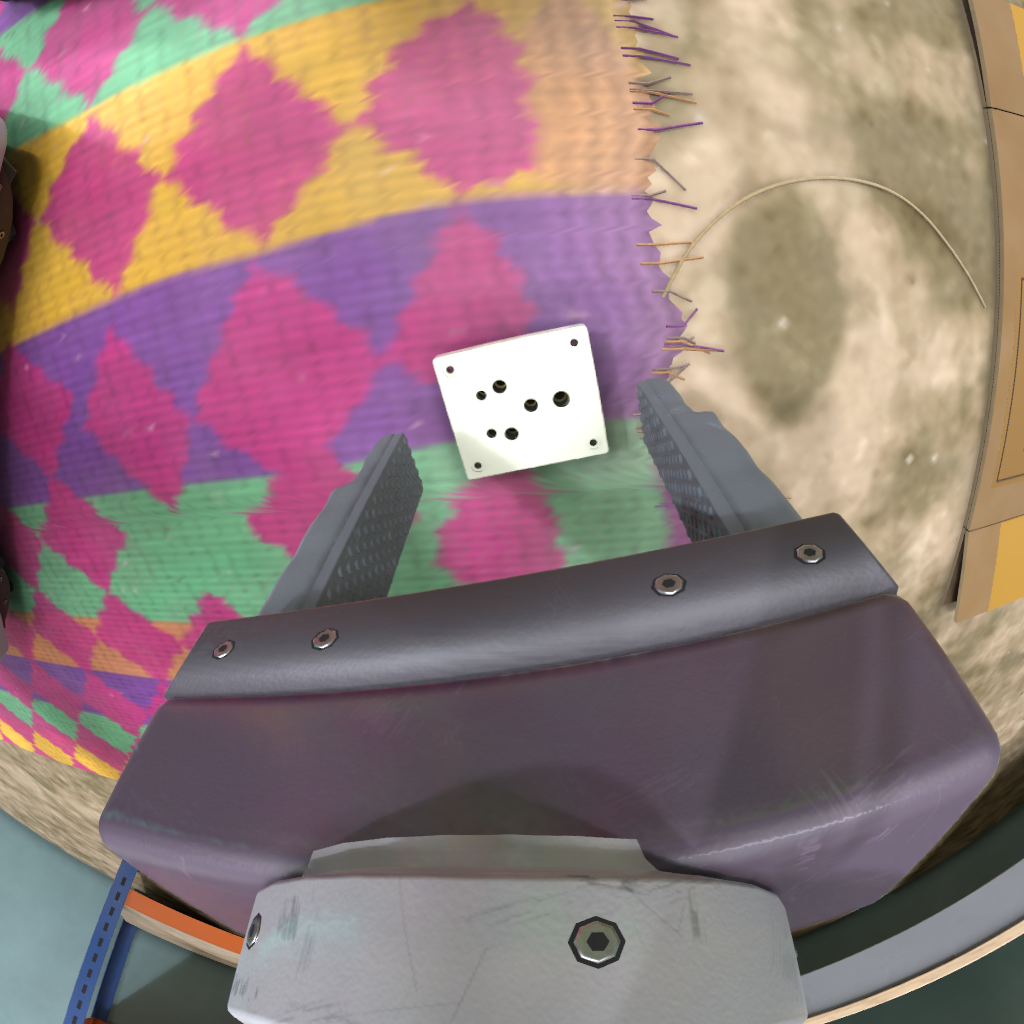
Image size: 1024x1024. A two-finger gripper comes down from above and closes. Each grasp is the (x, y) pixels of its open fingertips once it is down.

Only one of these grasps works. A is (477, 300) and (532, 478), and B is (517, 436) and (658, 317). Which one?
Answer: A

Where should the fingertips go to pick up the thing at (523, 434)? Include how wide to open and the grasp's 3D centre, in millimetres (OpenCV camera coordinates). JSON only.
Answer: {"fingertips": [[432, 411], [618, 371]], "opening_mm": 85, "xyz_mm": [5, -53, 229]}

